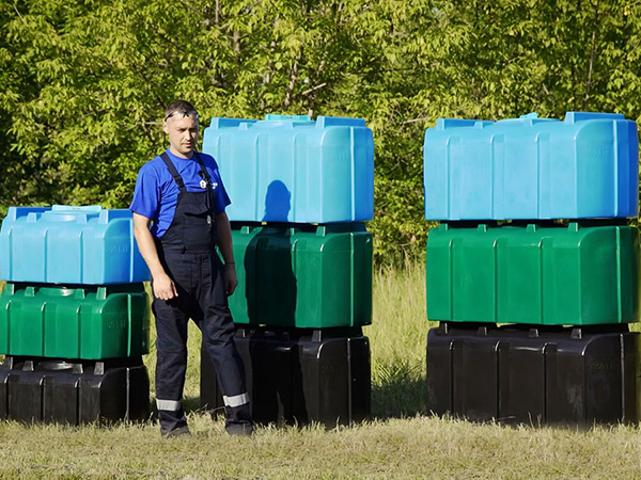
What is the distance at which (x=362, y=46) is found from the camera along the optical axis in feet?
106

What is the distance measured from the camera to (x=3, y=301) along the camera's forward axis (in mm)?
15297

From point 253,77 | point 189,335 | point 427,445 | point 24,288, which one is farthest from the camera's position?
point 253,77

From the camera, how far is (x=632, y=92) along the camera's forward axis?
3572 cm

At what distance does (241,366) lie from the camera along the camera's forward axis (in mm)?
13836

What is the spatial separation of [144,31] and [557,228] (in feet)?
60.7

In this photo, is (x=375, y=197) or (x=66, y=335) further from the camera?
(x=375, y=197)

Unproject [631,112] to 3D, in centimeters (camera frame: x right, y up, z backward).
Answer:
(450, 184, -3653)

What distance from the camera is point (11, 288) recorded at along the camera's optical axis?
15.4 meters

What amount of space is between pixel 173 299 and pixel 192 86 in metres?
17.2

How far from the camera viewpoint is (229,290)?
1399 cm

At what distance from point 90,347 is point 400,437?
207 centimetres

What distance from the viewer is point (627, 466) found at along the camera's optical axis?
1166cm

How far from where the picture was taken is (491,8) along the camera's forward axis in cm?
3681

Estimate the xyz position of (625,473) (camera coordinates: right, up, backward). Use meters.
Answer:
(1.38, -1.05, -11.41)

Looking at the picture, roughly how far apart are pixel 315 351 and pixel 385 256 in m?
22.3

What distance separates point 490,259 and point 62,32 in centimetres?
2134

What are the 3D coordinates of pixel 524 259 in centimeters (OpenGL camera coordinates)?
(114, -11, -1422)

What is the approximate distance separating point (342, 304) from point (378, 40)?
16.4m

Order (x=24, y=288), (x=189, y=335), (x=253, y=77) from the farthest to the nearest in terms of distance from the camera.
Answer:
(x=253, y=77)
(x=189, y=335)
(x=24, y=288)

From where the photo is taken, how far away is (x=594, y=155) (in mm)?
13781

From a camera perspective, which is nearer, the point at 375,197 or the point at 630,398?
the point at 630,398

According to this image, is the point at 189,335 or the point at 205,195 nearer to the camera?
the point at 205,195
